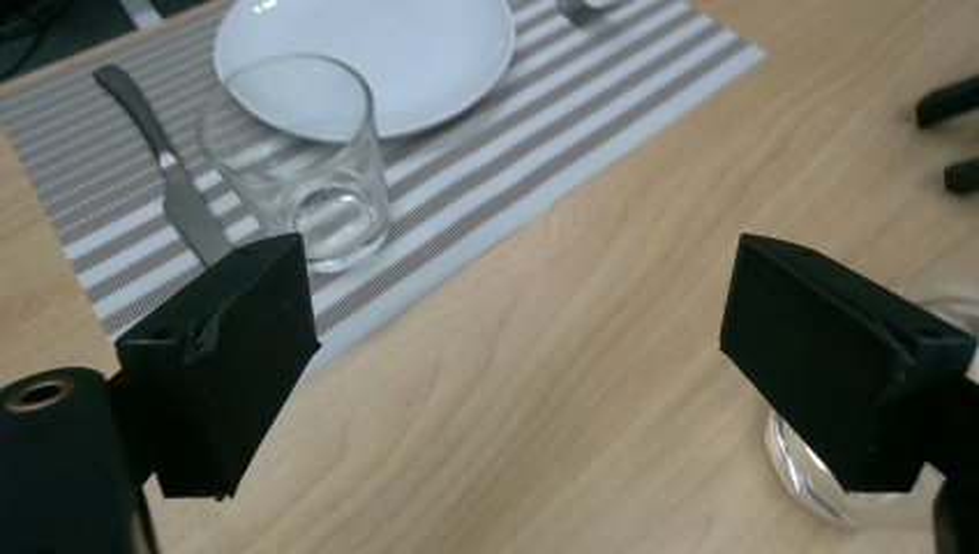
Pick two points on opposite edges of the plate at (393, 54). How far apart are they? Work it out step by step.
Actual span ≈ 18.9 cm
Opposite edges: (215, 70), (504, 70)
Span in pixels = 504 - 215 = 289 px
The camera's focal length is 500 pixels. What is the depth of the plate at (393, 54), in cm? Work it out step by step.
Depth = focal length × actual span / span in pixels = 500 × 18.9 / 289 = 32.7 cm
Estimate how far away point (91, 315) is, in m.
0.258
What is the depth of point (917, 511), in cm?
21.3
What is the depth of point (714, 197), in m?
0.302
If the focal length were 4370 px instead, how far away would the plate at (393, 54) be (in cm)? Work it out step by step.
Depth = focal length × actual span / span in pixels = 4370 × 18.9 / 289 = 285.8 cm
